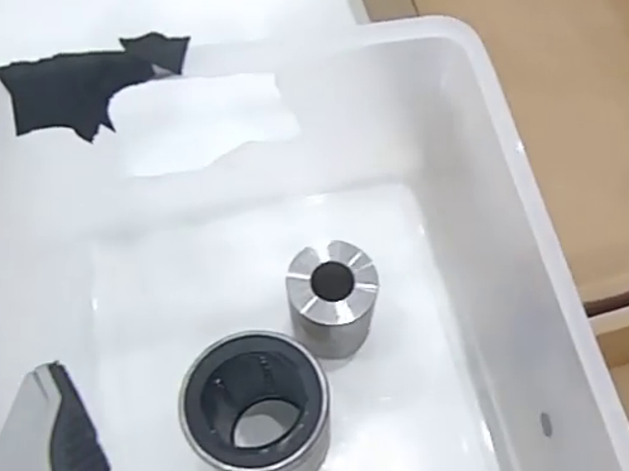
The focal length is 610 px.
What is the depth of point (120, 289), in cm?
28.9
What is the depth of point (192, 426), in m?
0.204
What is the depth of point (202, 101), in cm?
24.0
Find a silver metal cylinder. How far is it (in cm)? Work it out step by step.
Location: (332, 282)
Edge pixels: (290, 307), (377, 292)
Size in pixels = √((377 − 290)² + (307 − 292)²) = 88 px
Real size ≈ 3.5 cm
Depth = focal length × real size / size in pixels = 610 × 3.5 / 88 = 24.3 cm
